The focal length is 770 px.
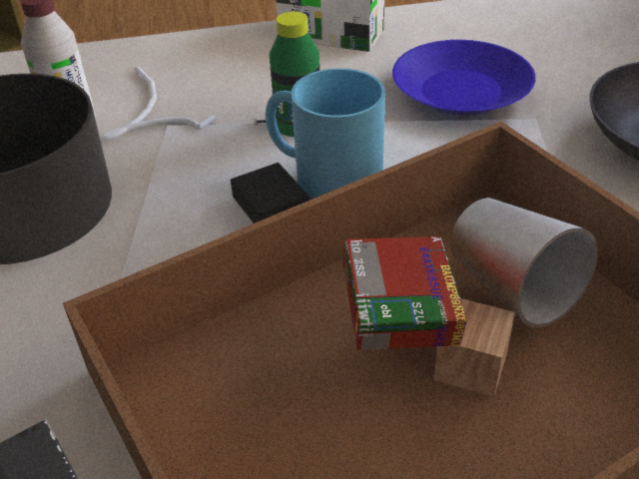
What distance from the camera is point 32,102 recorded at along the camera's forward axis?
75.5 centimetres

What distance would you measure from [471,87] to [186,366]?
0.474 m

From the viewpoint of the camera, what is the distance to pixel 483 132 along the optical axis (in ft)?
2.197

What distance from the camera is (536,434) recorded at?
0.523m

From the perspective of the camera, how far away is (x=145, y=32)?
263.9 centimetres

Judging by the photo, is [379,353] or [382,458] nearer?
[382,458]

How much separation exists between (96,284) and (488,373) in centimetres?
33.4

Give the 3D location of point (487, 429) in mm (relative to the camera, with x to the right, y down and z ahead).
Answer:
(116, 131, 528)

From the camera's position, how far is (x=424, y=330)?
1.681 feet

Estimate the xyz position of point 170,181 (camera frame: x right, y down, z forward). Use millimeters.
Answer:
(-147, -58, 757)

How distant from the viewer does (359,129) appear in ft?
2.148

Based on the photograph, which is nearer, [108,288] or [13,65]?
[108,288]

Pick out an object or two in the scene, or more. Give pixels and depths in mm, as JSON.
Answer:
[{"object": "plate", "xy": [463, 76], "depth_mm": 880}, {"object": "mug", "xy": [332, 138], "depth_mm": 656}, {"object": "cube", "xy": [477, 349], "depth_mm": 524}]

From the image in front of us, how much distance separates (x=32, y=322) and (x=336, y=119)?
0.985ft

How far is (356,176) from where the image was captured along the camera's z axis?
27.02 inches

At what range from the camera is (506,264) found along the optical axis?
0.542m

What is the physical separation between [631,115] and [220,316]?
0.488 m

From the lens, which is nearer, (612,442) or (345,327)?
(612,442)
